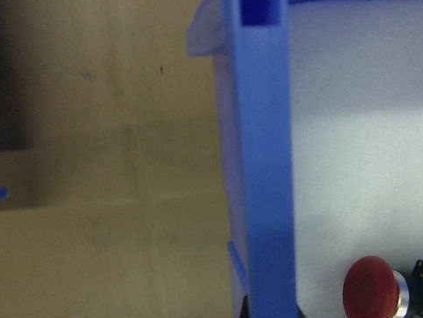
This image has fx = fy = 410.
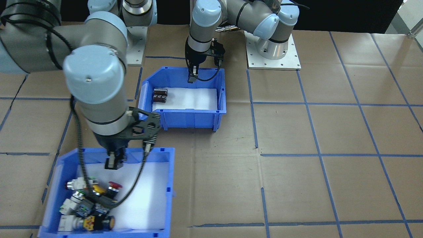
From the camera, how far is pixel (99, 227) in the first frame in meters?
0.382 m
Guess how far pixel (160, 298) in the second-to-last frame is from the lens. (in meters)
0.397 m
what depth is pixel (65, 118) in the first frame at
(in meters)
0.361 m
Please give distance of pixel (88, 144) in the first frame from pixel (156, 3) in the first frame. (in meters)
0.132 m
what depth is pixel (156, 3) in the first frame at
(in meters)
0.339 m
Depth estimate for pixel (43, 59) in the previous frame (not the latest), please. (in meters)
0.350 m
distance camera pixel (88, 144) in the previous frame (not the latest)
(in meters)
0.365 m
